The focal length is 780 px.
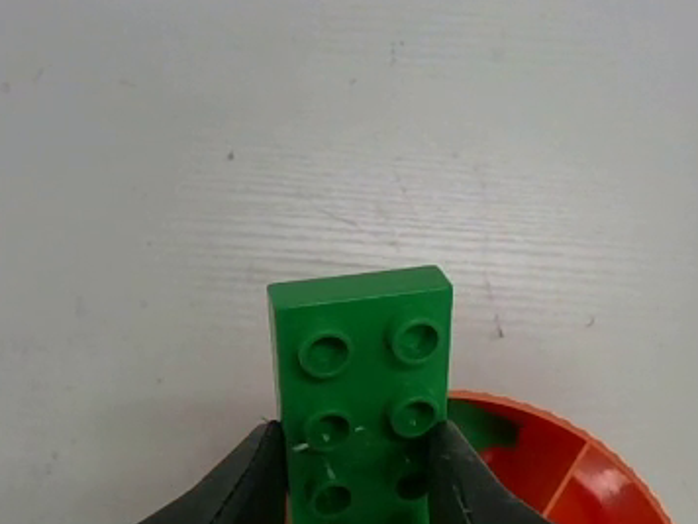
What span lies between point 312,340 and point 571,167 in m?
0.212

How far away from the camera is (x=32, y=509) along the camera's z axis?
10.93 inches

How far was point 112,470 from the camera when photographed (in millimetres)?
282

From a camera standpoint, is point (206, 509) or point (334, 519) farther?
point (334, 519)

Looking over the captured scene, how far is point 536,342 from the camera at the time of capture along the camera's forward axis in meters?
0.301

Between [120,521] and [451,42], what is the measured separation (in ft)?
0.730

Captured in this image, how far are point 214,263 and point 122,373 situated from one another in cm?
5.3

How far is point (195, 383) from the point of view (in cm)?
28.8

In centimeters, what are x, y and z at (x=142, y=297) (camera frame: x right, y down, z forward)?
(-7.6, 1.3, 29.1)

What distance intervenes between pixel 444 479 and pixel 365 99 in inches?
8.58

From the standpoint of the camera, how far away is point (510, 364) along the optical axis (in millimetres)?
299

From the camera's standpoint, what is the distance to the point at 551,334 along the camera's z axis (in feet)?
0.991

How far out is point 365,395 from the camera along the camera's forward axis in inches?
5.48

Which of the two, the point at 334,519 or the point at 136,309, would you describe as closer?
the point at 334,519

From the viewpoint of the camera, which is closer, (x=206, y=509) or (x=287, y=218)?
(x=206, y=509)

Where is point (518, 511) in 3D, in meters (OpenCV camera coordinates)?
(0.021, 0.031, 0.094)

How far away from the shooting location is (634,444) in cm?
29.9

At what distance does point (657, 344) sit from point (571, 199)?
68 mm

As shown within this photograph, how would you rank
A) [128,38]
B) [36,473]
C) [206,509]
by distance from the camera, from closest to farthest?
1. [206,509]
2. [36,473]
3. [128,38]

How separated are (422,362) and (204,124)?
19.2 cm

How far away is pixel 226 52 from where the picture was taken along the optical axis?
12.03 inches

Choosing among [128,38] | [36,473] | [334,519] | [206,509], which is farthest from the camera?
[128,38]

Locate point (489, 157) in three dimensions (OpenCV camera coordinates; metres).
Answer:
(0.056, -0.041, 0.309)
